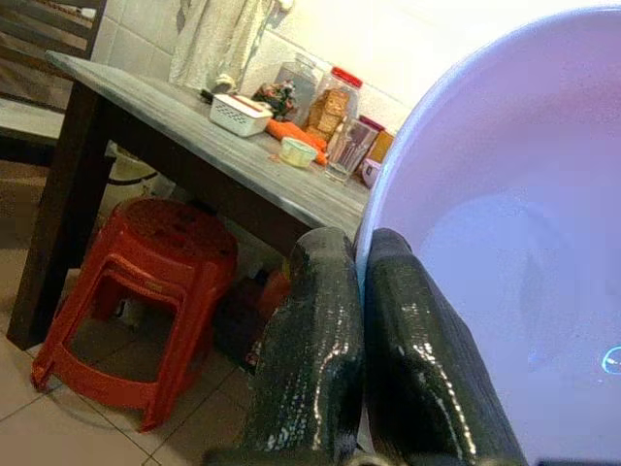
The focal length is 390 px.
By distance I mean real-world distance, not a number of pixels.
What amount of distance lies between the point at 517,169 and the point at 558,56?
37 millimetres

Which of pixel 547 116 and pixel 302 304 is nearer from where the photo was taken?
pixel 302 304

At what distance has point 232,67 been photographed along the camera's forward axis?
1.318 m

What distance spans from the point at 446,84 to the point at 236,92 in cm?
137.9

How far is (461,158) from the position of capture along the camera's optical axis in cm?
11.2

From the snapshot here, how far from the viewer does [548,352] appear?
0.135 metres

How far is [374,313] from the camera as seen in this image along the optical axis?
6.9 centimetres

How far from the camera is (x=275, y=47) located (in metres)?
1.307

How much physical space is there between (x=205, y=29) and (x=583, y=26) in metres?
1.411

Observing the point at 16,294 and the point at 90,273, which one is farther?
the point at 16,294

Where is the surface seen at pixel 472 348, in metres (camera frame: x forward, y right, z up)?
(0.063, 0.026, -0.019)

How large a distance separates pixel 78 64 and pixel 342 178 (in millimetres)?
584

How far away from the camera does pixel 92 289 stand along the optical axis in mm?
842

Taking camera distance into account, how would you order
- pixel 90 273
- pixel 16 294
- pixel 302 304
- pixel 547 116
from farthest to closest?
1. pixel 16 294
2. pixel 90 273
3. pixel 547 116
4. pixel 302 304

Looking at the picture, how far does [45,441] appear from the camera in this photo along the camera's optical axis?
32.89 inches

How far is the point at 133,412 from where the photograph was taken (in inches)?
38.46

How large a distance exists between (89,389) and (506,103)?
3.388 ft

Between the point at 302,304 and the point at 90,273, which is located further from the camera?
the point at 90,273

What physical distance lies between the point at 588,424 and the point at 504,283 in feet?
0.177

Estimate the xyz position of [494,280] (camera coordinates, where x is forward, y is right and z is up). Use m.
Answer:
(0.129, 0.060, -0.017)

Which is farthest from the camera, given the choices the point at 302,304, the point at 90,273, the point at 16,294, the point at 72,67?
the point at 16,294

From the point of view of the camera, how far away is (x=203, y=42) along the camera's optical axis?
130.1 cm

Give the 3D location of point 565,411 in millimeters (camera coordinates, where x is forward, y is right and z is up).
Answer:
(132, 85, -61)
